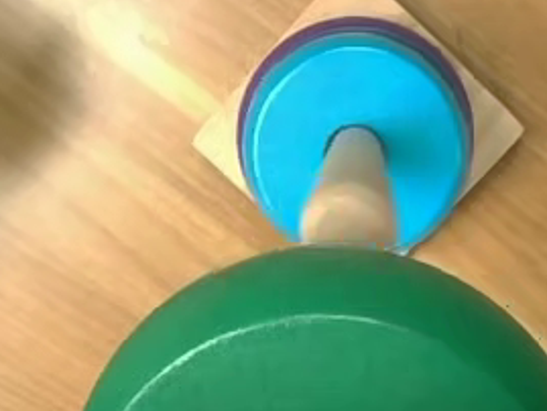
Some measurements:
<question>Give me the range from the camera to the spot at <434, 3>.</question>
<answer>28.1 centimeters</answer>
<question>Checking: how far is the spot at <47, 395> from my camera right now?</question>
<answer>32.6 centimeters</answer>
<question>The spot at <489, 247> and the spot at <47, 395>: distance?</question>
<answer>18.6 centimeters</answer>
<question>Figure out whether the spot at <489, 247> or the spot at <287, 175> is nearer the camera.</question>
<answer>the spot at <287, 175></answer>
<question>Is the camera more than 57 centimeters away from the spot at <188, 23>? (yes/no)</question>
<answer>no</answer>
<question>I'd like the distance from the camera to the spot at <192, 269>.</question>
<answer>30.9 centimeters</answer>
